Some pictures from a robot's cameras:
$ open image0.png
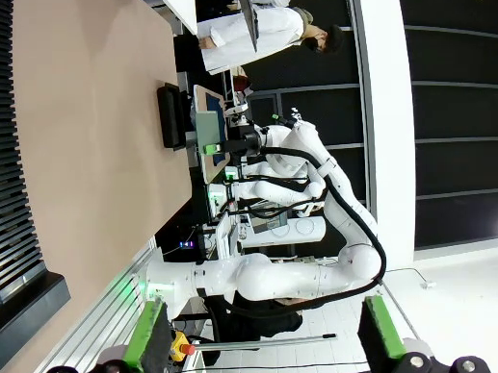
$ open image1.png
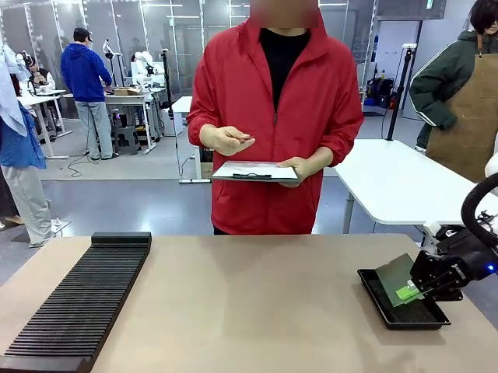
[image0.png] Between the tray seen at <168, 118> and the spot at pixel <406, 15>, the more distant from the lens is the spot at pixel <406, 15>.
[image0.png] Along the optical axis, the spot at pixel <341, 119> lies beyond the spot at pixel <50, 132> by 4.5 meters.
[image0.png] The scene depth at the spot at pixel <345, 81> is 4.7 meters.
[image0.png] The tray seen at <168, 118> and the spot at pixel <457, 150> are 5.3 meters apart.
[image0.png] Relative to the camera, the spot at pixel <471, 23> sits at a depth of 4.3 meters.
